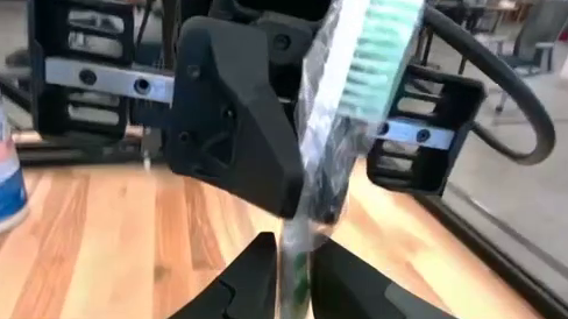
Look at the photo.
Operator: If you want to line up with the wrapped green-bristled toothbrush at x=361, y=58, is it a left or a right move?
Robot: right
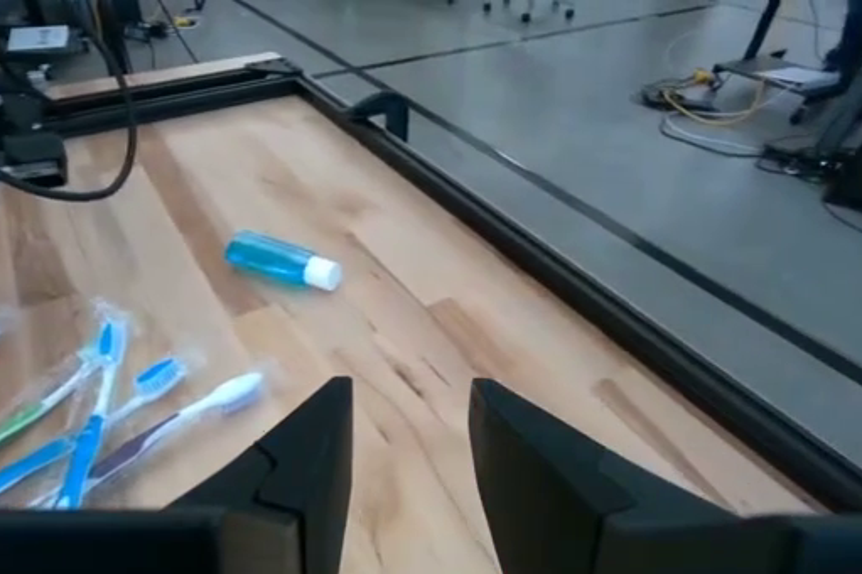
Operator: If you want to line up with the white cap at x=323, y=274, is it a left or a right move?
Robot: left
